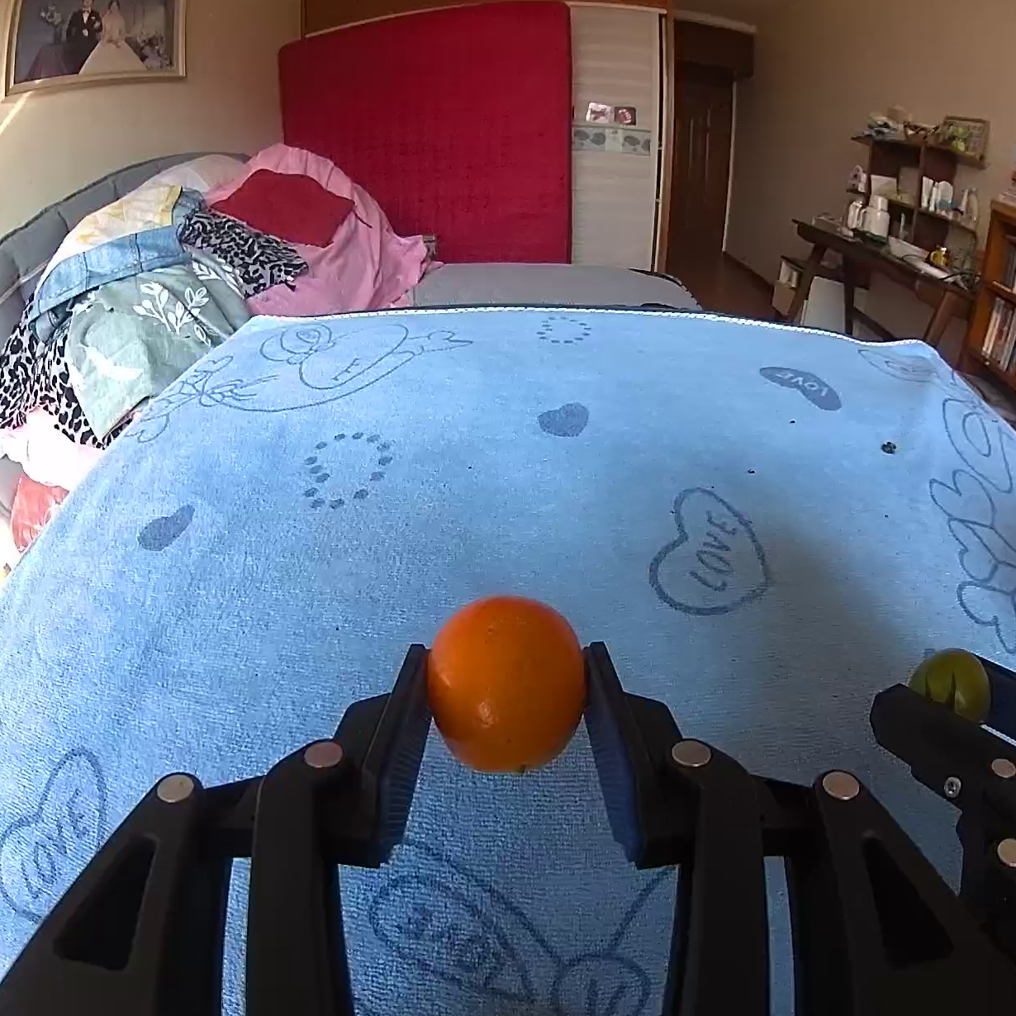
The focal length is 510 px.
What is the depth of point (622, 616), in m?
0.192
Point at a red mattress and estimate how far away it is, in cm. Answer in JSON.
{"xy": [445, 111], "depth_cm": 214.0}
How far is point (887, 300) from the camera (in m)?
1.859
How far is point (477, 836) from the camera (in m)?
0.130
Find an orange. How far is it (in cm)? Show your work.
Location: (505, 670)
Opposite edges: (428, 683), (585, 683)
Size in pixels = 585 − 428 = 157 px
Real size ≈ 3.4 cm
Depth = focal length × real size / size in pixels = 510 × 3.4 / 157 = 11.0 cm
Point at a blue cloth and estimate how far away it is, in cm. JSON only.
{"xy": [771, 514], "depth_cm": 23.5}
